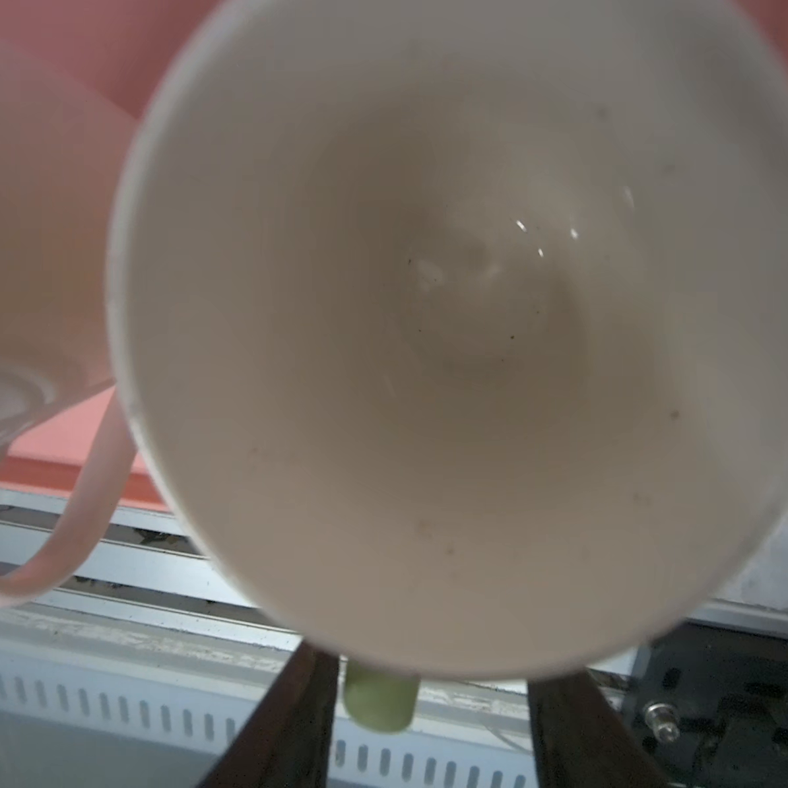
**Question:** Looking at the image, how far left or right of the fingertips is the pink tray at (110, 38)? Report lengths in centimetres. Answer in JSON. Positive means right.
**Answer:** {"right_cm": -10.2}

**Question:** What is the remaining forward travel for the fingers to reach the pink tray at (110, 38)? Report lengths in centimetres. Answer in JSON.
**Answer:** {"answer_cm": 10.6}

